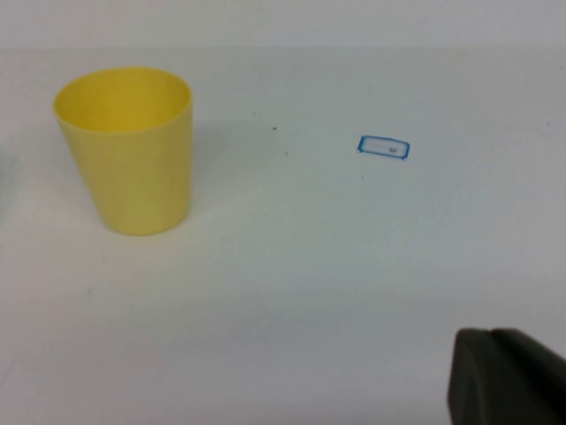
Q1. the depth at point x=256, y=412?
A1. 252 millimeters

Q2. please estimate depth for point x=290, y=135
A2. 425 millimeters

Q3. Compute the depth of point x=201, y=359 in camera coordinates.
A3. 273 millimeters

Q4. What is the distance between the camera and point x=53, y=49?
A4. 529 millimeters

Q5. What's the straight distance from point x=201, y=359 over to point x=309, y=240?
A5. 104 millimeters

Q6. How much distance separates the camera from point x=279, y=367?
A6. 270 millimeters

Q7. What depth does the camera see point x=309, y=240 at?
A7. 337 millimeters

